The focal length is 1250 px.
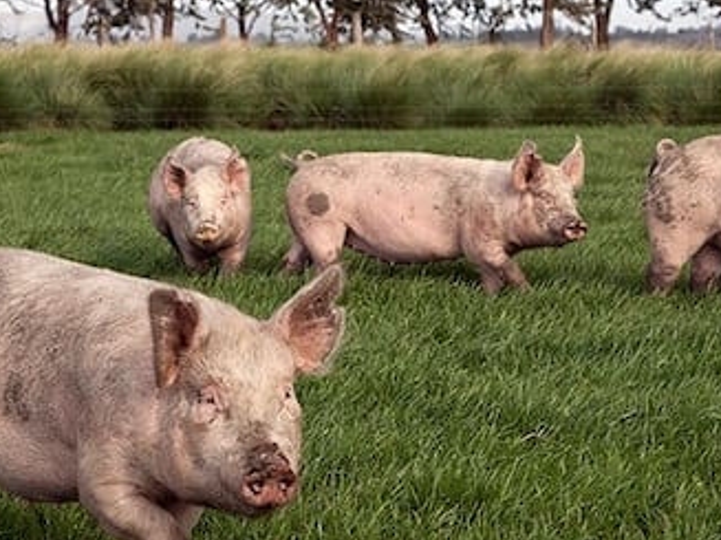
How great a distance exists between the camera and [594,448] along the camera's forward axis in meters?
3.89

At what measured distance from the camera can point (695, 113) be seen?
1959cm

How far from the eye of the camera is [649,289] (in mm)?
6728

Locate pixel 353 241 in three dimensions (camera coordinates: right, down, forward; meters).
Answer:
(-0.04, -0.16, 7.01)

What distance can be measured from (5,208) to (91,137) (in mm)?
6321

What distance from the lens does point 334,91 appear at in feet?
60.5

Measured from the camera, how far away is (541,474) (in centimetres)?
358

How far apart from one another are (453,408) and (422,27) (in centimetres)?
3781

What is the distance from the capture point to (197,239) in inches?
267

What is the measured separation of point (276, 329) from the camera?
2471mm

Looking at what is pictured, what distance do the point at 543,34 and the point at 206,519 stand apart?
3632 centimetres

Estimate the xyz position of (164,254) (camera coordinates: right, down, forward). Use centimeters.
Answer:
(-124, -10, 781)

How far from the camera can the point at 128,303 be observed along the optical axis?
8.77ft

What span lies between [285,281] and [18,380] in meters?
4.25

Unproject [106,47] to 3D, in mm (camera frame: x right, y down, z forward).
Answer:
(-4114, -3614, 20048)

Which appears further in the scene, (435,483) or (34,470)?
(435,483)

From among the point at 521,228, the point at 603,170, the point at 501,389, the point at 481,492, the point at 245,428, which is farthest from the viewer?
the point at 603,170

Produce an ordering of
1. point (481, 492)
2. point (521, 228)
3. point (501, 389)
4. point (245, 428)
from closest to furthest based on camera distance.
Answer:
point (245, 428) → point (481, 492) → point (501, 389) → point (521, 228)

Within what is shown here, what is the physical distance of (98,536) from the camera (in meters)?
3.01

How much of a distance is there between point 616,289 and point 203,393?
15.2 ft

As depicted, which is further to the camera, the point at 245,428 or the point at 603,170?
the point at 603,170

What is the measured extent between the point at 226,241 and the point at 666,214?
7.72ft
